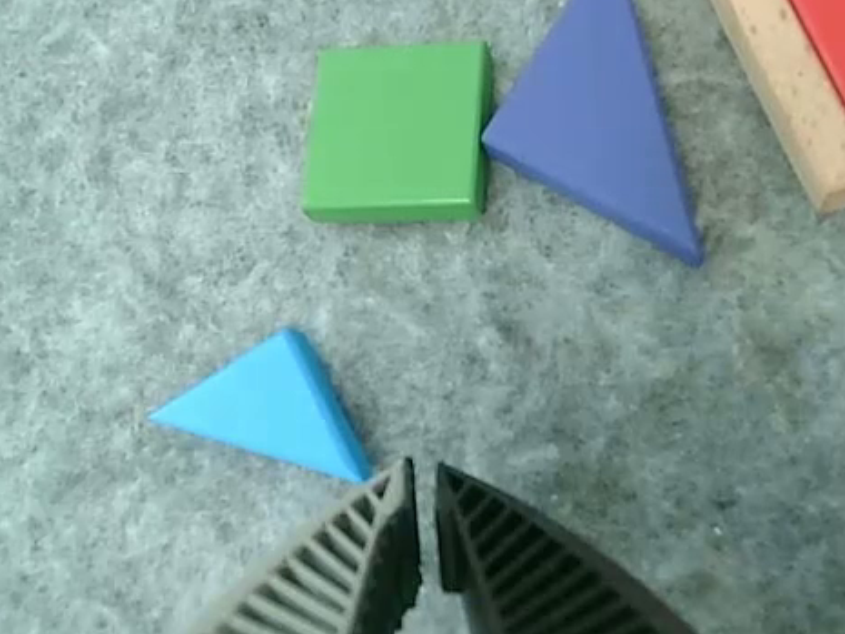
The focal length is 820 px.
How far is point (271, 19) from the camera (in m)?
0.180
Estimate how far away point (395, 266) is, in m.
0.161
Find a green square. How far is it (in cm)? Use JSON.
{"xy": [397, 129], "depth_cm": 16.1}
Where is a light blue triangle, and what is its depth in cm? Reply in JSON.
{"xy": [269, 404], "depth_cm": 14.9}
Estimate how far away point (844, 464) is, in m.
0.137
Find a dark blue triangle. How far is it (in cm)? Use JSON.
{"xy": [602, 109], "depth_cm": 15.5}
